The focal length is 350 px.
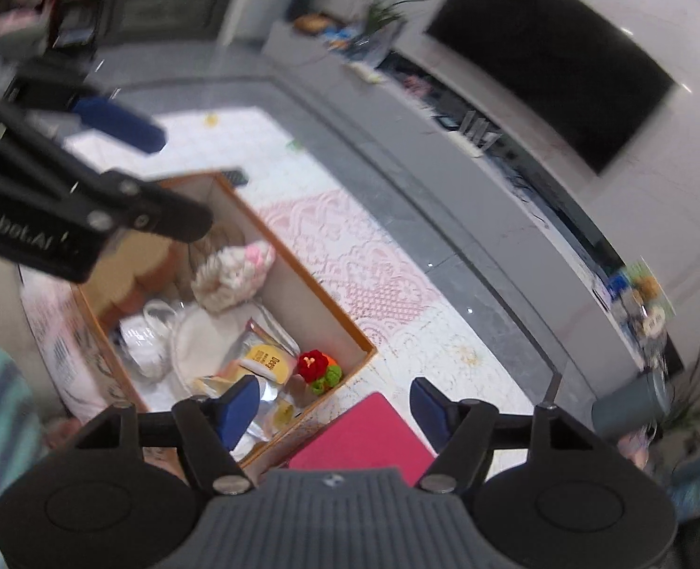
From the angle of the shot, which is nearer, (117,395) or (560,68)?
(117,395)

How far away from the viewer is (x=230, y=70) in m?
1.896

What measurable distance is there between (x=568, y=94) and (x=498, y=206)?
0.716 m

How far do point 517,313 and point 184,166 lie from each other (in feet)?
5.062

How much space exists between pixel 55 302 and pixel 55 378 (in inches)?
4.00

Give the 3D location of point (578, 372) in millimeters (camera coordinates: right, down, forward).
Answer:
(1232, 456, 1557)

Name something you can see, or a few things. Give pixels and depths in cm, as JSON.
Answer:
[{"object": "white bag", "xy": [154, 330], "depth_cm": 32.0}, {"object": "magenta book", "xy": [365, 434], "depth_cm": 29.6}, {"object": "pink-and-white plush", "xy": [233, 274], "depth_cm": 33.3}, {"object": "open cardboard box", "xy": [304, 276], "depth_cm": 38.7}, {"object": "red-and-green crocheted toy", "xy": [316, 367], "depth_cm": 37.7}]

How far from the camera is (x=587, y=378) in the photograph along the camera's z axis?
1532mm

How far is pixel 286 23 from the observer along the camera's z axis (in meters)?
2.028

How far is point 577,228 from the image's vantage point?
1.616 metres

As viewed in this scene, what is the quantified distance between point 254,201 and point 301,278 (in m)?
0.275

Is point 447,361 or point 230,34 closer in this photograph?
point 447,361

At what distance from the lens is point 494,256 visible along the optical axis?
1.726m

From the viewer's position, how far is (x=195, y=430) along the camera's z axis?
2.83 inches

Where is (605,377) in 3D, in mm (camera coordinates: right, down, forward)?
(1358, 469, 1450)

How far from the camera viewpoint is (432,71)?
5.903ft

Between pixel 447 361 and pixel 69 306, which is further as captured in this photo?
pixel 447 361

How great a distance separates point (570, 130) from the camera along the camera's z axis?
4.467 feet
